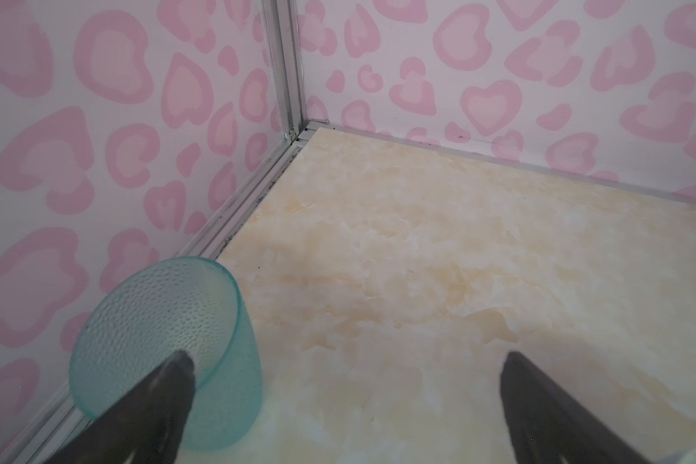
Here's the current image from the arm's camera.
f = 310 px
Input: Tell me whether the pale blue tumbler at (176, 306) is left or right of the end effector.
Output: left
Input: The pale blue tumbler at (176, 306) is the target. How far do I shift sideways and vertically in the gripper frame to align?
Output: 107 millimetres to the left, then 67 millimetres down
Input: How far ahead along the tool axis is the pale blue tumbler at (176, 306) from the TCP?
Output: about 91 millimetres
